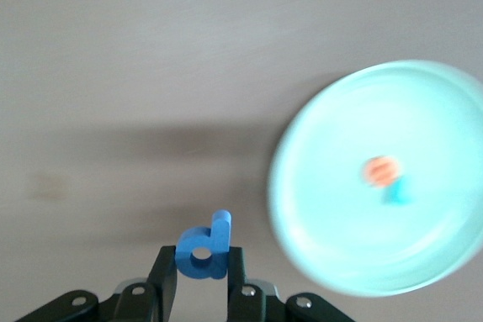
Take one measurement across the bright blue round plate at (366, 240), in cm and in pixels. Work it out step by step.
Physical size ≈ 19.7 cm
Edge pixels: (380, 65), (380, 295)
Apparent size = 295 − 65 = 230 px
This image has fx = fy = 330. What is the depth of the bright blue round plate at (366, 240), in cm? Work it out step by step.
Depth = focal length × physical size ÷ apparent size = 330 × 19.7 ÷ 230 = 28.3 cm
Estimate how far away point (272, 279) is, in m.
0.304
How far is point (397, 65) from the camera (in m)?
0.250
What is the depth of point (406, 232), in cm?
29.2
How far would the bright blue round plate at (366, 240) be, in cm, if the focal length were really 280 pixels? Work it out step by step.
Depth = focal length × physical size ÷ apparent size = 280 × 19.7 ÷ 230 = 24.0 cm
